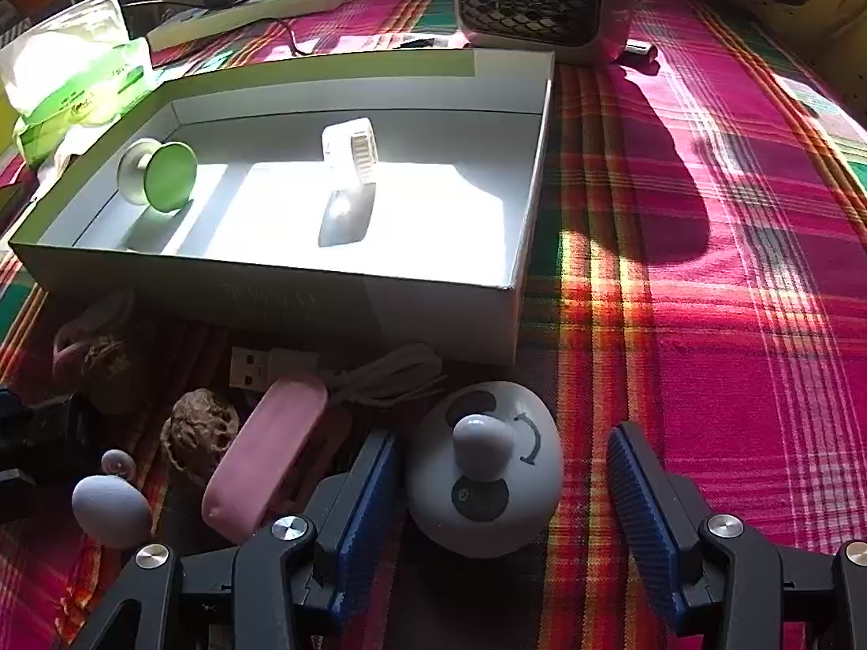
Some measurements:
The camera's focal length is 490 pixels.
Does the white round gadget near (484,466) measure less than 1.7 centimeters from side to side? No.
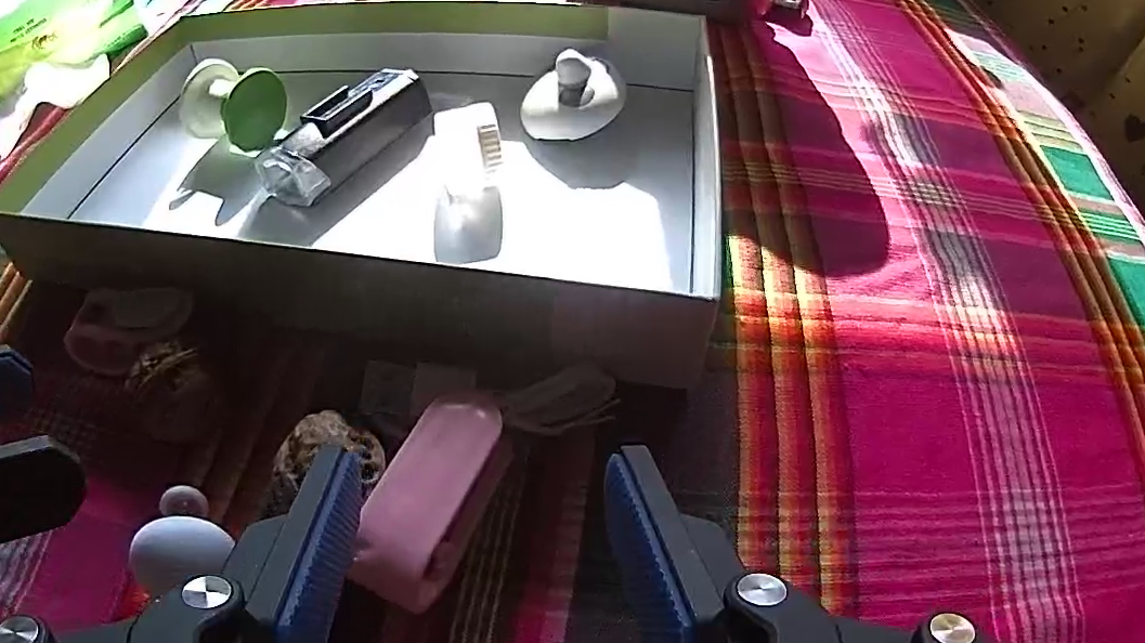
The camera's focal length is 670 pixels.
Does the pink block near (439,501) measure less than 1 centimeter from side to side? No.
